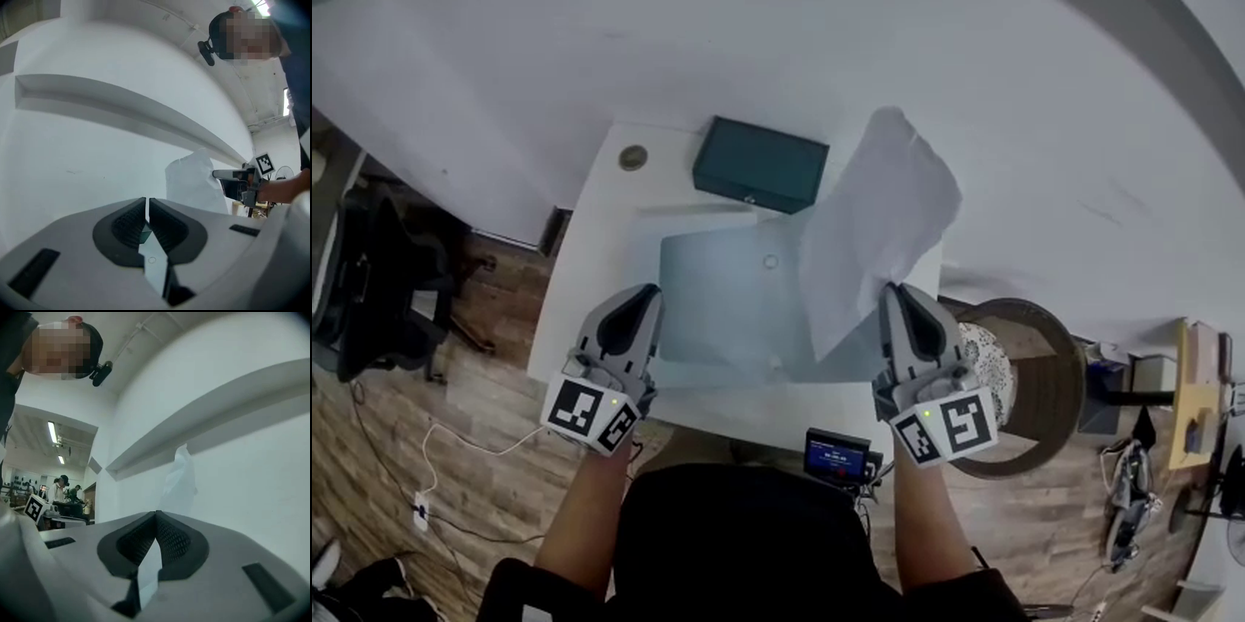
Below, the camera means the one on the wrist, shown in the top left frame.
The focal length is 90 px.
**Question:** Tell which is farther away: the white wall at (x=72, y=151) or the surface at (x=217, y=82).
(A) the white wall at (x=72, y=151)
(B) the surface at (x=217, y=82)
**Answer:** (B)

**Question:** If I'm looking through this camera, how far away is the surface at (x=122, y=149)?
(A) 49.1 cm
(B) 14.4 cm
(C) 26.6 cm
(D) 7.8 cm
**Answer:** (A)

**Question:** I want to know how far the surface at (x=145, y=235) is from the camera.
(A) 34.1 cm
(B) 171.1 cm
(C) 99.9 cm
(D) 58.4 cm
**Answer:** (A)

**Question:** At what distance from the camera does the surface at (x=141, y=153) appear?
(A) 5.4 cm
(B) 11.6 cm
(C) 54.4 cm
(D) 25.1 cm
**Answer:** (C)

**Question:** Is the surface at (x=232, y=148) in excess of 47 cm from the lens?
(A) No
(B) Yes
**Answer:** (B)

